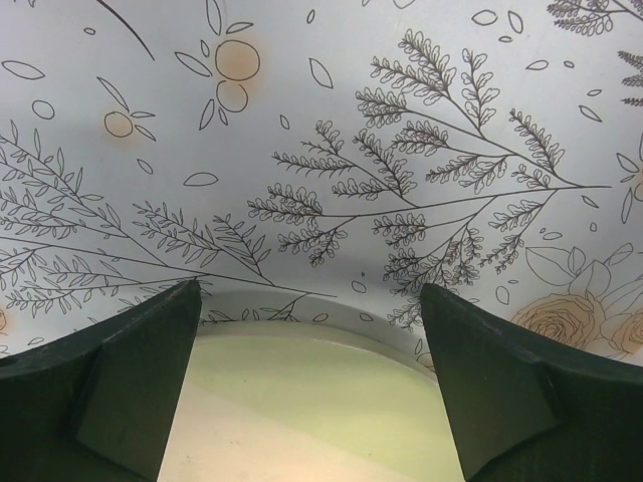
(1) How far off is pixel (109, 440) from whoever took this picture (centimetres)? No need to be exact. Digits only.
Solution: 8
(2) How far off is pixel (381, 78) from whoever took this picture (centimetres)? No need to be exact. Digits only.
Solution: 11
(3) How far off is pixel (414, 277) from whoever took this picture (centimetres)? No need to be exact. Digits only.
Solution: 15
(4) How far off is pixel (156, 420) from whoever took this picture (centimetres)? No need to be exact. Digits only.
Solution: 11
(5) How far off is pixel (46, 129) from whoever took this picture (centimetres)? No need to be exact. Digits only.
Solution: 12
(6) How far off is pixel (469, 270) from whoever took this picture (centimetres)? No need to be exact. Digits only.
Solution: 15
